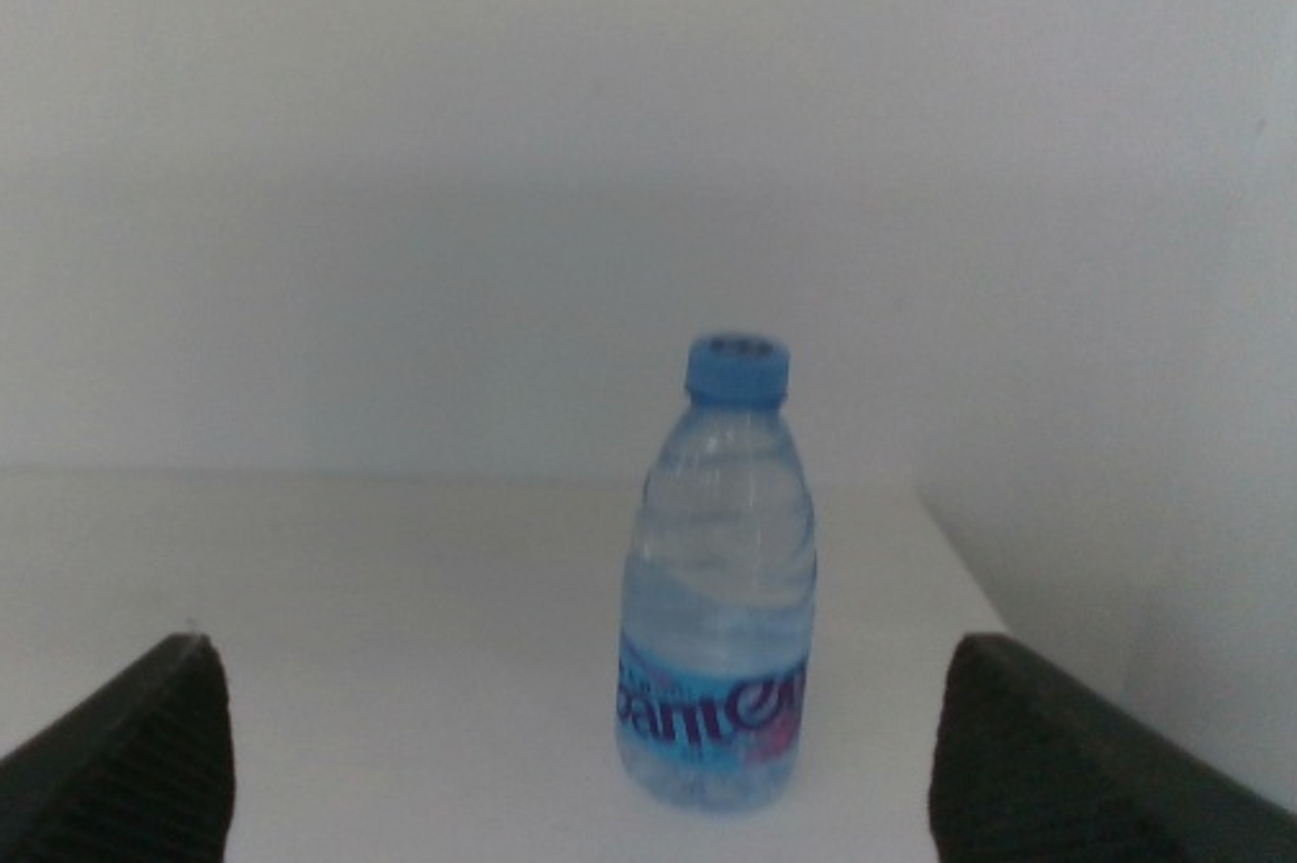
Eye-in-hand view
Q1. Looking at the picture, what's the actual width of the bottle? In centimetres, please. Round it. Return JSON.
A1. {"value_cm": 6}

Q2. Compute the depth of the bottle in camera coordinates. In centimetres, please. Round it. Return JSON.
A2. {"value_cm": 37}

